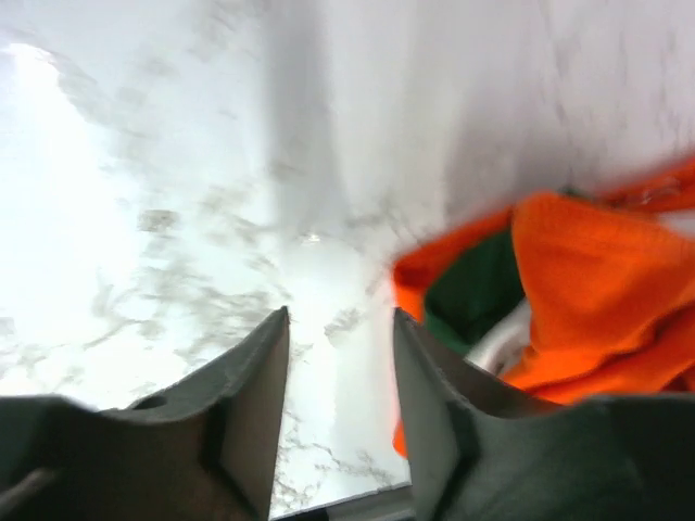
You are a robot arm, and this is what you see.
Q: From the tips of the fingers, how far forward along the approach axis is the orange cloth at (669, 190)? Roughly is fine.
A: about 3 in
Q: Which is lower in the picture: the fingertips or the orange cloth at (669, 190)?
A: the fingertips
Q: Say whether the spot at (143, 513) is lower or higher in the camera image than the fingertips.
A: lower
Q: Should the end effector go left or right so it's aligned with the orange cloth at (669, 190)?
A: right
